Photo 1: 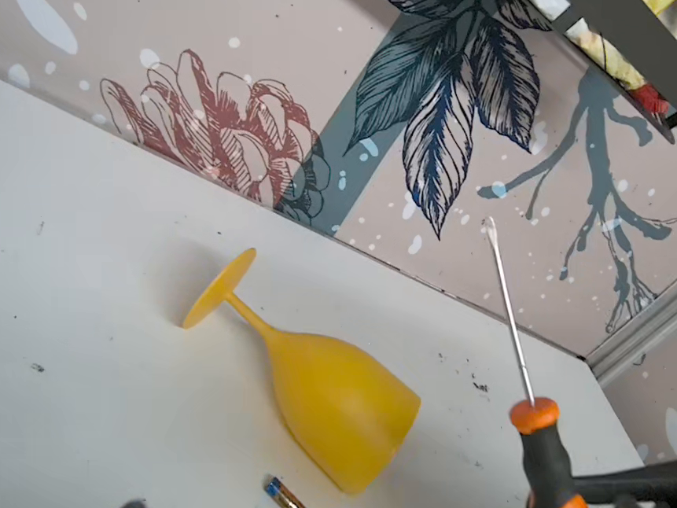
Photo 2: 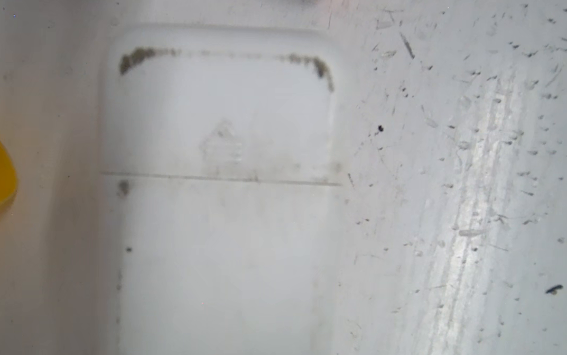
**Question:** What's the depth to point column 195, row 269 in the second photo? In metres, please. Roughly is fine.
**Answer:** 0.07 metres.

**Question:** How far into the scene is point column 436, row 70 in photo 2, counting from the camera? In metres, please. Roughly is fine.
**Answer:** 0.17 metres.

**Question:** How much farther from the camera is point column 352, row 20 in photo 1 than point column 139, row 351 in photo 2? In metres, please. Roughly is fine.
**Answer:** 0.47 metres.

